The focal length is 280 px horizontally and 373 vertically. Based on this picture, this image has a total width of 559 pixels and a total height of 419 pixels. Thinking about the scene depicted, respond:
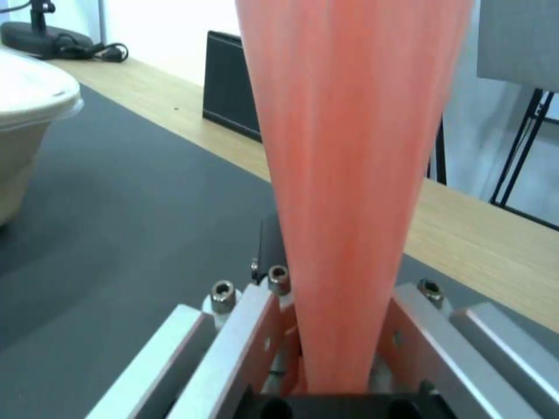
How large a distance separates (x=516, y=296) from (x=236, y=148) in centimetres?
33.1

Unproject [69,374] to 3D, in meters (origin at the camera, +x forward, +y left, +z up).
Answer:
(0.136, 0.102, -0.060)

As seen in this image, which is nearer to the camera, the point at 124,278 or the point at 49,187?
the point at 124,278

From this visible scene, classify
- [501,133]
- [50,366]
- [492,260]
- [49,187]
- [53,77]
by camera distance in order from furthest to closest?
[501,133] → [492,260] → [49,187] → [53,77] → [50,366]

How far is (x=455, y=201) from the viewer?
421 millimetres

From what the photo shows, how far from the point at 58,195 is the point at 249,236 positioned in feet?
0.523

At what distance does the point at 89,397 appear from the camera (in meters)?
0.130

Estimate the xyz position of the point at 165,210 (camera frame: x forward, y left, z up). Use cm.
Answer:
(25.0, 10.2, -0.1)

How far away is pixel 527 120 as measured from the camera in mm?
1781

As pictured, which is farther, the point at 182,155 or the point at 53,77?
the point at 182,155

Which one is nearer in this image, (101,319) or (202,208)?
(101,319)

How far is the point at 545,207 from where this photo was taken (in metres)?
1.956

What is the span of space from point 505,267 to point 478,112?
7.339 ft

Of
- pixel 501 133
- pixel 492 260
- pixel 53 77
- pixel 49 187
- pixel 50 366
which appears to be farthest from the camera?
pixel 501 133

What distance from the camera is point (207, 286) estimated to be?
0.194m

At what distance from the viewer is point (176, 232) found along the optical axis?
230mm

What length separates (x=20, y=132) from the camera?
150mm

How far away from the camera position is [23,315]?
0.153 metres

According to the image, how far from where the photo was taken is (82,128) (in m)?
0.330

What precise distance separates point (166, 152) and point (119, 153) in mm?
49

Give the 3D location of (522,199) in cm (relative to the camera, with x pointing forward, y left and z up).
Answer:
(201.2, -173.6, 4.9)

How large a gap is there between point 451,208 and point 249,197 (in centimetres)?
29.2

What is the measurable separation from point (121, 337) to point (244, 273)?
83 mm
